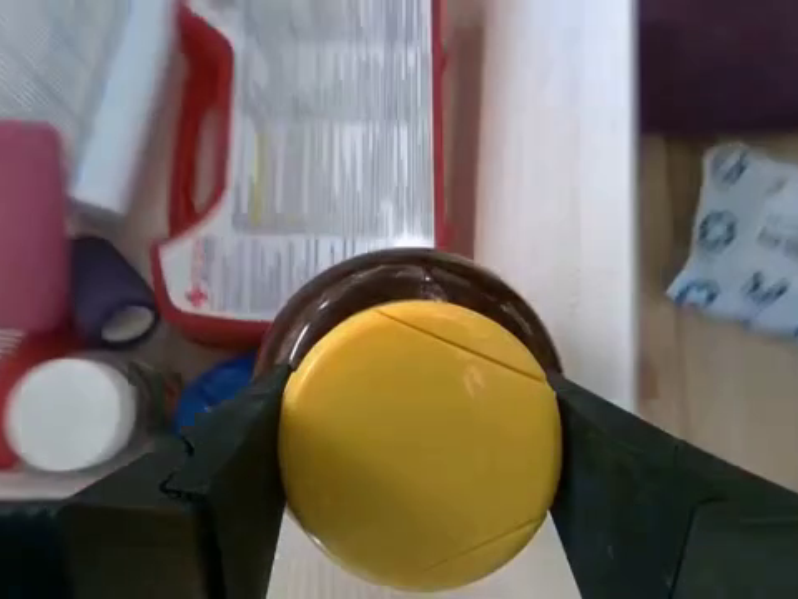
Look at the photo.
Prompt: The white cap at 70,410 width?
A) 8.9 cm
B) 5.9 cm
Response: B)

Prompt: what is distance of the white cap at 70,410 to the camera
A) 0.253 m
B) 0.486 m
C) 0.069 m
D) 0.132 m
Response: A)

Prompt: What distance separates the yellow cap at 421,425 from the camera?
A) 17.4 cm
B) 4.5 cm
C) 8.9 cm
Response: C)

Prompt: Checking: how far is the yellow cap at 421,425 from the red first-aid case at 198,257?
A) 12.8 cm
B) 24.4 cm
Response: B)

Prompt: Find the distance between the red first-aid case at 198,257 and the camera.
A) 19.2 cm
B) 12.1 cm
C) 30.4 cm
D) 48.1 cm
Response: C)

